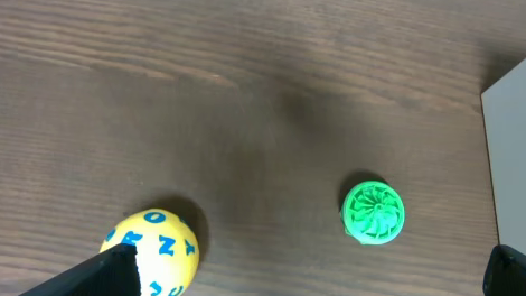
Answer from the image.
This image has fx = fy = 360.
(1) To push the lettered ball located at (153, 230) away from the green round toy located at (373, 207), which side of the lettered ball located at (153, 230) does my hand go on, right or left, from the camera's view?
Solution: right
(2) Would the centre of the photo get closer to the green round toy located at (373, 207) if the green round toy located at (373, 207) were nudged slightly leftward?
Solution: yes
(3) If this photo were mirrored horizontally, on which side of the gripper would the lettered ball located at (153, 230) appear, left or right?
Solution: right
